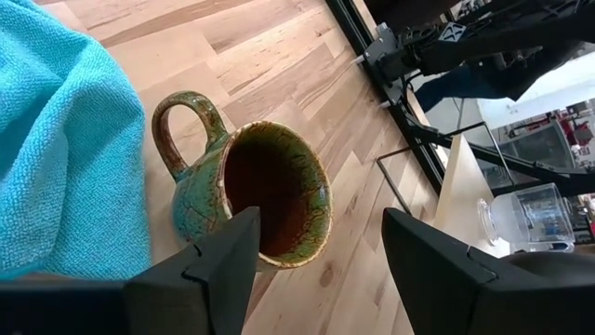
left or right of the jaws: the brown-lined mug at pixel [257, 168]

Left.

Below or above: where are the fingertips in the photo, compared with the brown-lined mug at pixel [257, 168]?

Below.

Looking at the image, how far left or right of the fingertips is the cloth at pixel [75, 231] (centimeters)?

15.7 centimeters to the left.

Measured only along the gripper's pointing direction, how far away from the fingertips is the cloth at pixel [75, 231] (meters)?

0.072 meters.

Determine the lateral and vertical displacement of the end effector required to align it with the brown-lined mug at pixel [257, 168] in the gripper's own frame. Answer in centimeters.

4.7 centimeters to the left, 3.2 centimeters down.

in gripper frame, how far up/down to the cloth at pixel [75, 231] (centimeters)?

4.9 centimeters down.

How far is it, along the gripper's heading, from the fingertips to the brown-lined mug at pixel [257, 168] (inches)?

5.8 inches.

